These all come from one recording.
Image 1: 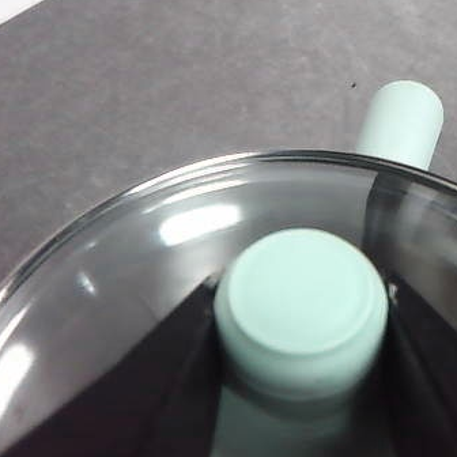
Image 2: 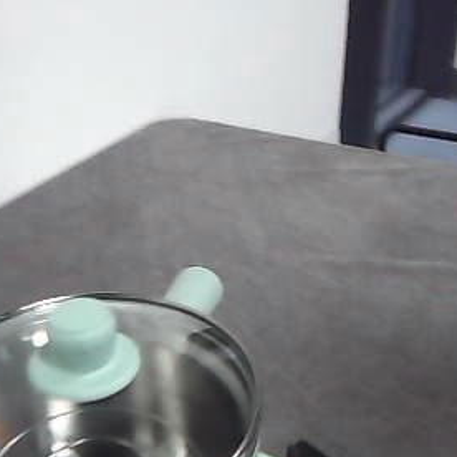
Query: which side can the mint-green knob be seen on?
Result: Left.
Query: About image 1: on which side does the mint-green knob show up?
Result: Right.
